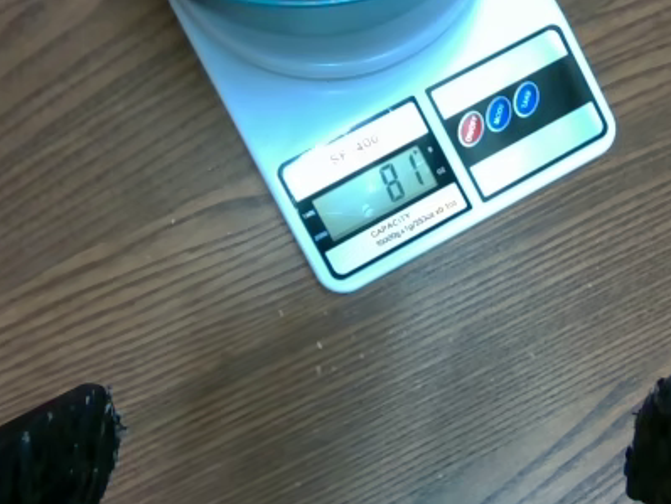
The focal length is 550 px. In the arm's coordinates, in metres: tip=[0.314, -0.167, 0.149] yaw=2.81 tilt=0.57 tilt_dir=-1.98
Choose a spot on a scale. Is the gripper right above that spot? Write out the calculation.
Scale: pixel (410, 120)
Where the gripper would land: (364, 337)
Offset right in the image ≈ 0.018 m
Offset up in the image ≈ 0.094 m
Image right, in the arm's axes = (cos(yaw), sin(yaw)) = (cos(2.81), sin(2.81)) = (-0.946, 0.326)
Image up, in the arm's axes = (-sin(yaw), cos(yaw)) = (-0.326, -0.946)
Move = offset right × image right + offset up × image up = 0.018 × (-0.946, 0.326) + 0.094 × (-0.326, -0.946) = (-0.048, -0.083) m
New position = tip + move = (0.314, -0.167) + (-0.048, -0.083) = (0.266, -0.250) m
Length of the move = √((-0.048)² + (-0.083)²) = 0.096 m
Lined up (within 0.02 m)? 0.096 ≥ 0.02, so no
